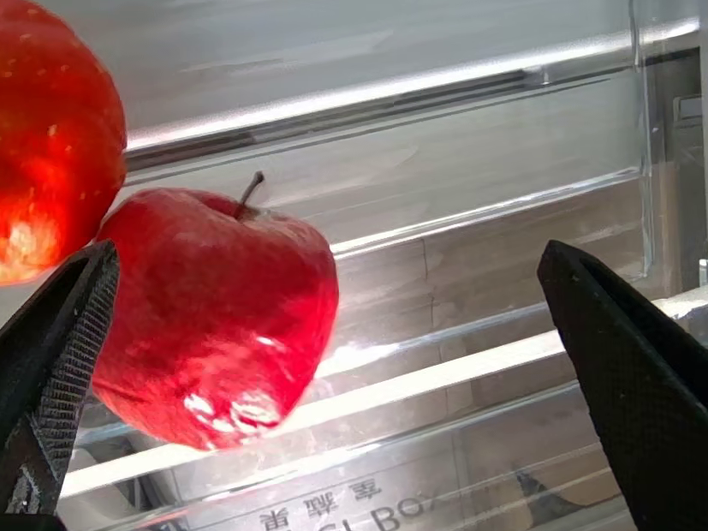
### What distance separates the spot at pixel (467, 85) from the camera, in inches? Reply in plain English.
The camera is separated from the spot at pixel (467, 85) by 10.4 inches.

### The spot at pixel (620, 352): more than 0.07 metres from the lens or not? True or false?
True.

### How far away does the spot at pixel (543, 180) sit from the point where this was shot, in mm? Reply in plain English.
The depth of the spot at pixel (543, 180) is 292 millimetres.

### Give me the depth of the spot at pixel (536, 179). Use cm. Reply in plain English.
The range from the camera to the spot at pixel (536, 179) is 29.1 centimetres.

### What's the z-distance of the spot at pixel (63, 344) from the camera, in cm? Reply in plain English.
The depth of the spot at pixel (63, 344) is 8.3 centimetres.

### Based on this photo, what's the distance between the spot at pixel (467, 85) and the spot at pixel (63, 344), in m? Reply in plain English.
The straight-line distance between the spot at pixel (467, 85) and the spot at pixel (63, 344) is 0.227 metres.

